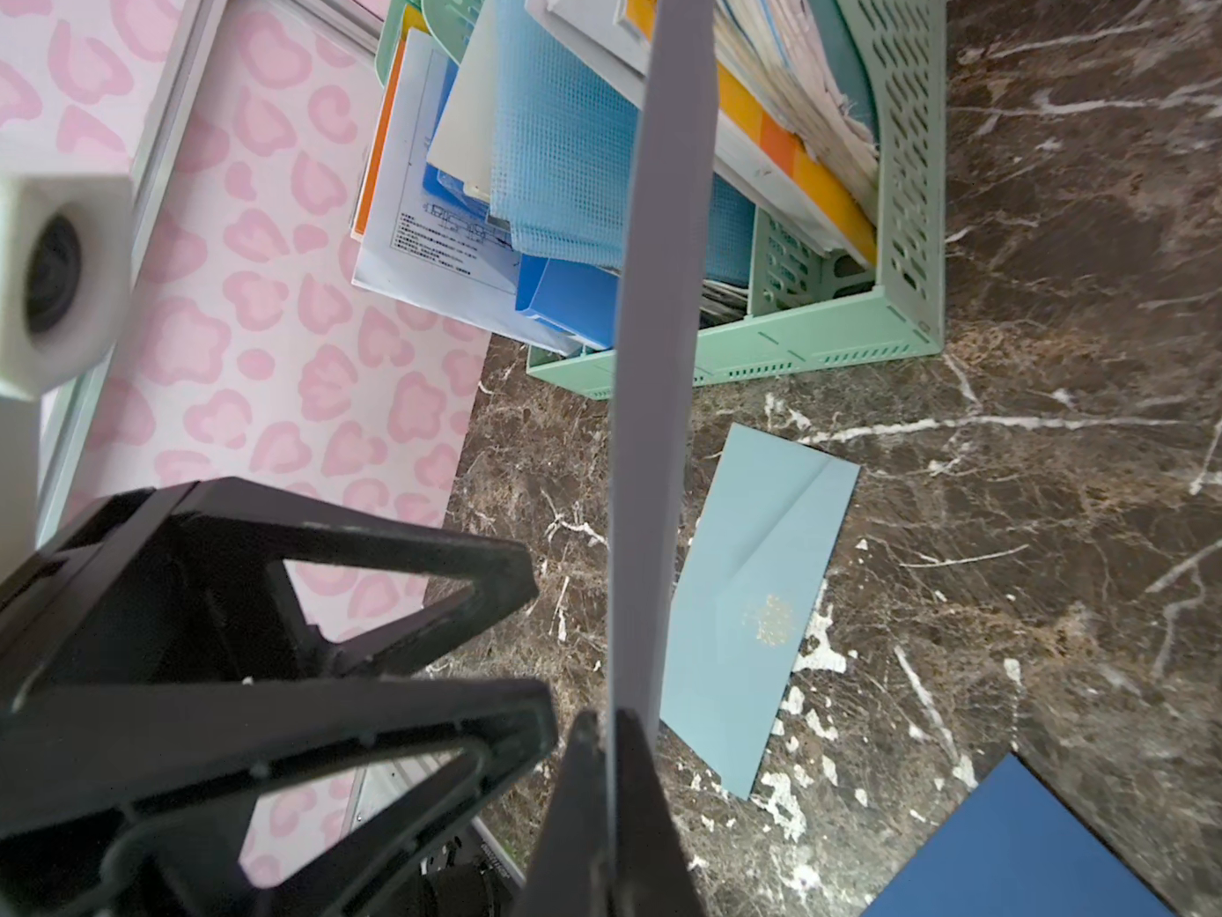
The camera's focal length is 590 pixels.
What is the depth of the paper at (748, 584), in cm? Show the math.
Actual size ≈ 22.0 cm
Edges: (693, 750), (796, 444)
Size in the image = √((796 − 693)² + (750 − 444)²) = 323 px
Distance from the camera = focal length × actual size / size in the image = 590 × 22.0 / 323 = 40.2 cm
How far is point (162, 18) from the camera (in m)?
0.583
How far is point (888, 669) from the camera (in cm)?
35.1
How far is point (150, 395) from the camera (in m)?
0.616
